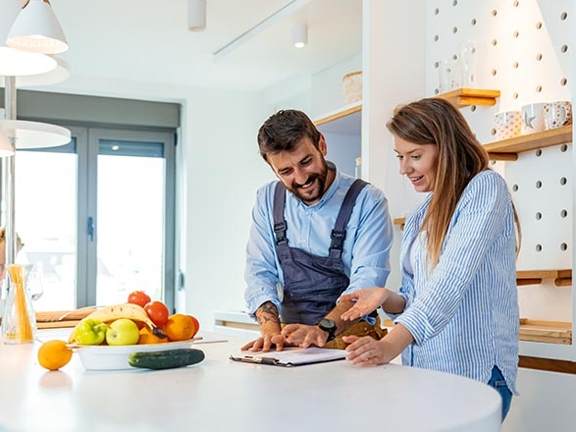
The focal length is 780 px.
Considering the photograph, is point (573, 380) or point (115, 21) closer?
point (573, 380)

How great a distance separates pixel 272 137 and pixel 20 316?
0.87 metres

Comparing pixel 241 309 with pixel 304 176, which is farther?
pixel 241 309

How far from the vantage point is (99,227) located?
6.82 m

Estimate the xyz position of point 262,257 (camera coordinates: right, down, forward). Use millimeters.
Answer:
(-81, 132, 2448)

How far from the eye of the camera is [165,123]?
694 centimetres

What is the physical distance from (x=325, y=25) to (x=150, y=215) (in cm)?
307

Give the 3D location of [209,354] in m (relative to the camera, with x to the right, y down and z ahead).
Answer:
(-0.18, 0.32, 1.78)

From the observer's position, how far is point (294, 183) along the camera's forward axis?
2.32m

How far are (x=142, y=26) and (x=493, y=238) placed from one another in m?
3.81

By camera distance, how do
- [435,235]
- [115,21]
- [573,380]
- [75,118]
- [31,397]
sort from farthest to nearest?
[75,118], [115,21], [573,380], [435,235], [31,397]

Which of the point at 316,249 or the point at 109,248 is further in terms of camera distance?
the point at 109,248

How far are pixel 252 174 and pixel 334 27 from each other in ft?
8.17

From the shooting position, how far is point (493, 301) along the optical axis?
1.71 m

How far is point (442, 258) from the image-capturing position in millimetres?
1685

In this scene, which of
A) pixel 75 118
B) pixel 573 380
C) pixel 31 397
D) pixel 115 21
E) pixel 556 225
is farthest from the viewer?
pixel 75 118

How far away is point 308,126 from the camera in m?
2.28

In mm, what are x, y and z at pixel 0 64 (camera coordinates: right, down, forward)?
(-954, -503, 2559)

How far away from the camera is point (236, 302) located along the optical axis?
6.79 m

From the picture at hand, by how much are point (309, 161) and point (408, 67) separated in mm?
1431

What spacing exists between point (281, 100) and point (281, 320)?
446 centimetres

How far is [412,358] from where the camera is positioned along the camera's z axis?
1825 millimetres

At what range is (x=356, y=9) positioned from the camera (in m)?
4.37
